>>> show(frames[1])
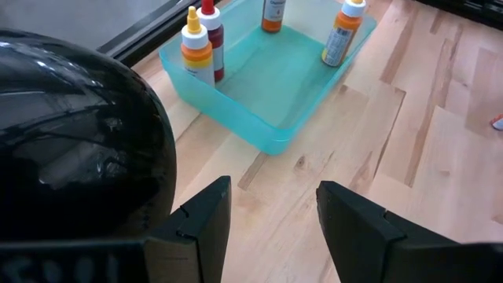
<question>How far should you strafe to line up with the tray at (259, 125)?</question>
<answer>Centering the tool tip on the tray at (259, 125) calls for a sideways translation of 4 millimeters to the left.</answer>
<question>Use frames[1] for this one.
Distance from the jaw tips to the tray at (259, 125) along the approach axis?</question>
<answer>The axial distance from the jaws to the tray at (259, 125) is 157 millimeters.</answer>
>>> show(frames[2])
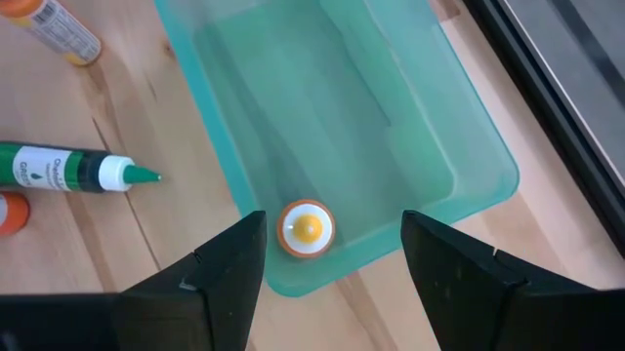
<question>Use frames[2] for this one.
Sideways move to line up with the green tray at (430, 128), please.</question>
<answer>Seen from the wrist camera, the green tray at (430, 128) is offset from the fingertips by 95 millimeters to the right.</answer>
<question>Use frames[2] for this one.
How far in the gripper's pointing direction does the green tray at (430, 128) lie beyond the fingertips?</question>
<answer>The along-axis distance from the fingertips to the green tray at (430, 128) works out to 186 millimeters.</answer>
